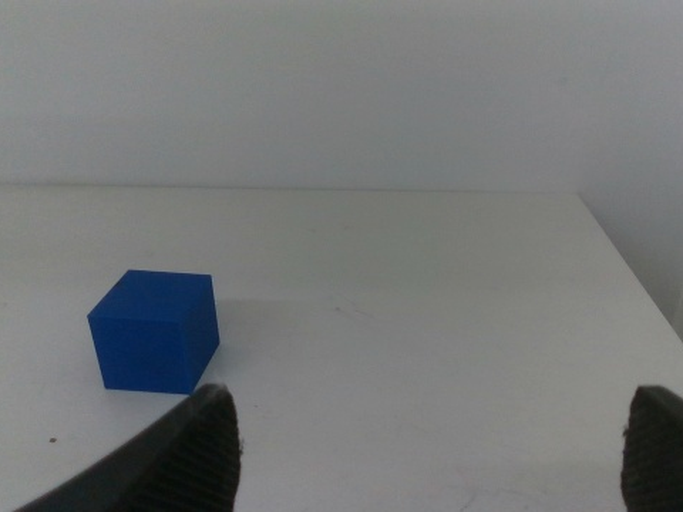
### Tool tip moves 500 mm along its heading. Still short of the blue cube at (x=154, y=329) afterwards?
no

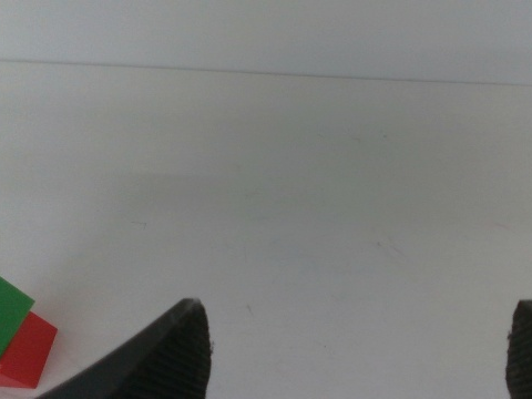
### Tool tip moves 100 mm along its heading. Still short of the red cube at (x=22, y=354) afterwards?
yes

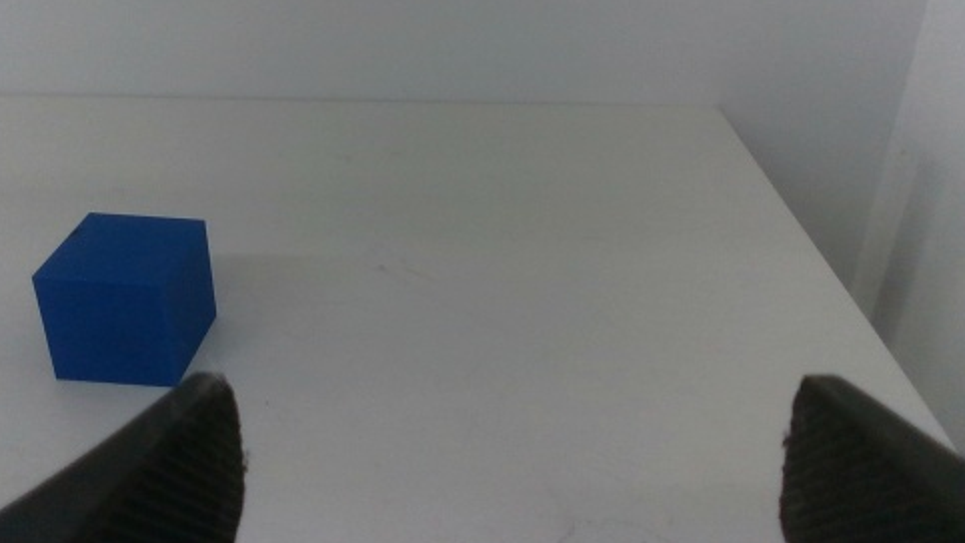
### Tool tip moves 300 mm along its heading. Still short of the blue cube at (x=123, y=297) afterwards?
no

